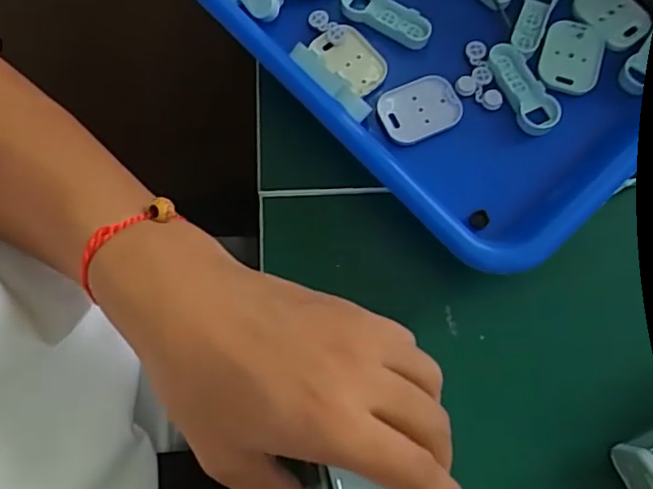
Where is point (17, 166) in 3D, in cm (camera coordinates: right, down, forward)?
(-12.3, -3.1, 24.1)

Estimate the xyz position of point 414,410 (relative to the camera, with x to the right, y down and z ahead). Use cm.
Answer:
(3.2, 6.1, 22.0)

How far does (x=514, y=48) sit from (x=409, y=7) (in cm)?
5.7

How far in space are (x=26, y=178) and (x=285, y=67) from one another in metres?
0.124

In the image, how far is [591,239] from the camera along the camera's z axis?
28.9 cm

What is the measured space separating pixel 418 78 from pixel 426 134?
3.0 cm

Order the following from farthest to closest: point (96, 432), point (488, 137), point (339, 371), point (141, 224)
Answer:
point (488, 137) > point (96, 432) > point (141, 224) > point (339, 371)

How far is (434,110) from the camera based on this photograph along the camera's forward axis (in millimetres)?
300

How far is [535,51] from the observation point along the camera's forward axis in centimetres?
30.5

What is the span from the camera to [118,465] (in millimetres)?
262

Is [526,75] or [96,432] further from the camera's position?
[526,75]

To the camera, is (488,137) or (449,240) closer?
(449,240)

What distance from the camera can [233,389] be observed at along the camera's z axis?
0.206 m

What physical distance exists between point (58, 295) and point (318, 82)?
0.527 feet

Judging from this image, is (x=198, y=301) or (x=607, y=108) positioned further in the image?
(x=607, y=108)

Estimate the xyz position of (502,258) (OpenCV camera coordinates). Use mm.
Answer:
(75, 6, 257)

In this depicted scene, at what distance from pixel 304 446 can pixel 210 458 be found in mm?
37

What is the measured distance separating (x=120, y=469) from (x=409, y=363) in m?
0.135

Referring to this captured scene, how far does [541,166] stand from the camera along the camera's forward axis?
293 mm

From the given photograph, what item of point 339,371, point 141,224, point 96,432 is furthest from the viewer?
point 96,432

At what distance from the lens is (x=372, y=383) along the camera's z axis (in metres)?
0.213

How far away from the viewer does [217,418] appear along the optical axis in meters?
0.210

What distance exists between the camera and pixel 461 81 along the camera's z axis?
301 mm
